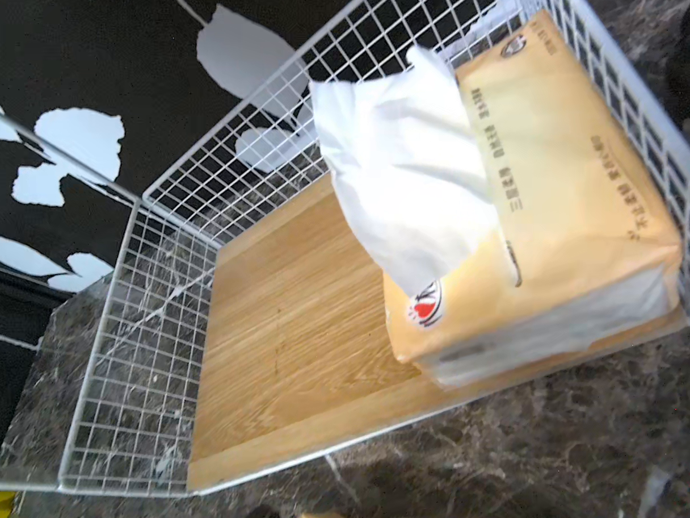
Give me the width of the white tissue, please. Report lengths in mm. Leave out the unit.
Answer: 61
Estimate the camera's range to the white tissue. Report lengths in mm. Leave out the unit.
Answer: 160
